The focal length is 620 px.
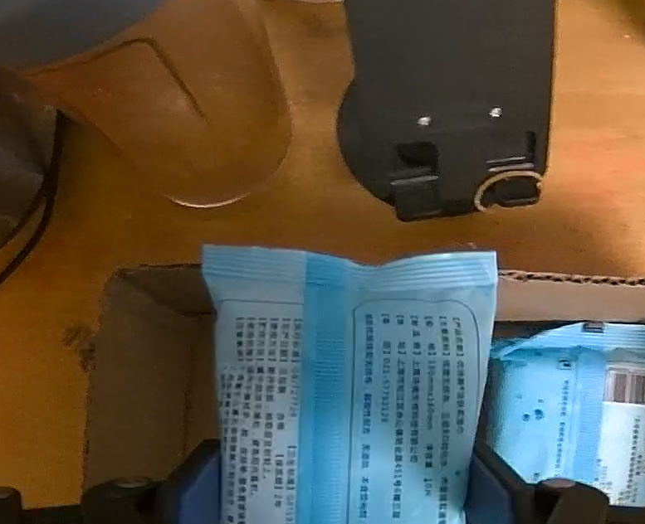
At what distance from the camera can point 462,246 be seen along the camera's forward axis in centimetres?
25.7

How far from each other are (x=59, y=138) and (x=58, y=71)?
11.6 cm

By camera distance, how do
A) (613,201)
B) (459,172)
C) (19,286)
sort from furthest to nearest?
(19,286) > (613,201) > (459,172)

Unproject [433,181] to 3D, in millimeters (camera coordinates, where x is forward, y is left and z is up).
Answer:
(221, -40, 29)

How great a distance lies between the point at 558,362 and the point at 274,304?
0.133 metres

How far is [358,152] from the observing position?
0.896 ft

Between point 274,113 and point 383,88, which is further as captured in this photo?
point 274,113

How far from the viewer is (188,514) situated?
0.328 ft

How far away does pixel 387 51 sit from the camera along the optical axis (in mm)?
181

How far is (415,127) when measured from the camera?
0.204 m

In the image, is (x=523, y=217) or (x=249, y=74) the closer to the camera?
(x=249, y=74)

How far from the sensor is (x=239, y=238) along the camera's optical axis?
272mm

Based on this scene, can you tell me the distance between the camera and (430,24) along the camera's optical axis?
0.174 m

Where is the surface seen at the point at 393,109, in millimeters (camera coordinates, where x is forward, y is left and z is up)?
(198, -23, 51)

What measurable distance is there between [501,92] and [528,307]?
0.075 m

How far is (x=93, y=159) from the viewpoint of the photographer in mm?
295

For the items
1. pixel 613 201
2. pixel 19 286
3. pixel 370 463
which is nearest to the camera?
pixel 370 463

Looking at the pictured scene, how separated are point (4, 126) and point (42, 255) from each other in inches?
3.23

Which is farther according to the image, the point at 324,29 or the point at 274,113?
the point at 324,29

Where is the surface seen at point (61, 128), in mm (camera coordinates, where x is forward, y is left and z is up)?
(254, 116, 61)

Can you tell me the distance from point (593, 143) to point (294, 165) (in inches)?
5.42

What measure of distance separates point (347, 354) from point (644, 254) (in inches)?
7.06

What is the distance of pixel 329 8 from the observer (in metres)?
0.299
